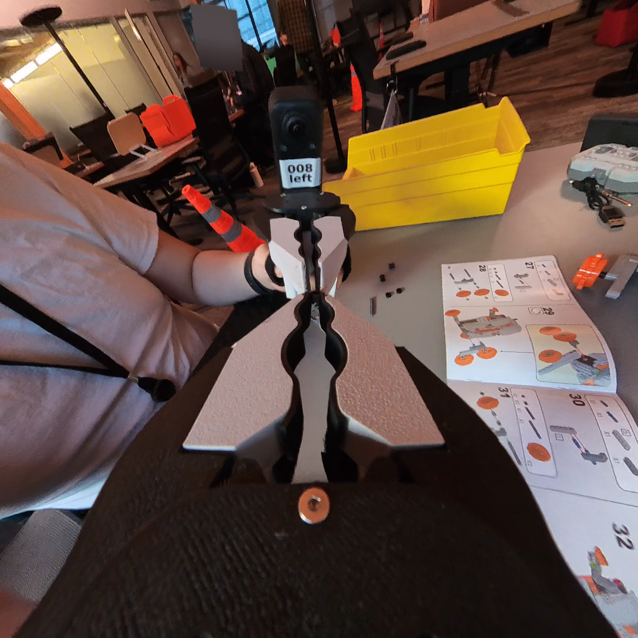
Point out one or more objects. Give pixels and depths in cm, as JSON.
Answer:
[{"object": "grey controller", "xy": [604, 165], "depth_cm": 36.8}, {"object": "yellow bin", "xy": [431, 172], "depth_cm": 38.7}, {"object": "orange wheel assembly", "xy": [586, 276], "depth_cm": 26.9}, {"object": "open manual", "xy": [517, 328], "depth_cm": 26.6}]

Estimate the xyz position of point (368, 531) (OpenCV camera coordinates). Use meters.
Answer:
(0.009, 0.037, 0.047)

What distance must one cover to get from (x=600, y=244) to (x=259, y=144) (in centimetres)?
370.5

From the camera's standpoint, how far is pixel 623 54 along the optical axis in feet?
8.277

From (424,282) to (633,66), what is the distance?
323.1 centimetres

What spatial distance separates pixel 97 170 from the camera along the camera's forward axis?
2581 mm

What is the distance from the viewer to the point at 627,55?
8.095ft

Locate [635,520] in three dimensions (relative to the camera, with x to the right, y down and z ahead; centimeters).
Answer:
(20.1, 12.8, 17.0)

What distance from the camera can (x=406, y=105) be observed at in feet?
5.748

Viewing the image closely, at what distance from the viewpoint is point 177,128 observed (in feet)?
8.368

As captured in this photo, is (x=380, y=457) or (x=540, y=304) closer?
(x=380, y=457)

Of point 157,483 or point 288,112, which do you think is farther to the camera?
point 288,112

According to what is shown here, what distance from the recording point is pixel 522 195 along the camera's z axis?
0.430 meters

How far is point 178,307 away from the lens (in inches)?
17.89

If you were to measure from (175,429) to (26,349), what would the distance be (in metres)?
0.348

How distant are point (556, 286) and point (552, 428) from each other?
0.563 feet

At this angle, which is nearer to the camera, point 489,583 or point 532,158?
point 489,583

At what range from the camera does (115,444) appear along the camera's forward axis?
1.111ft
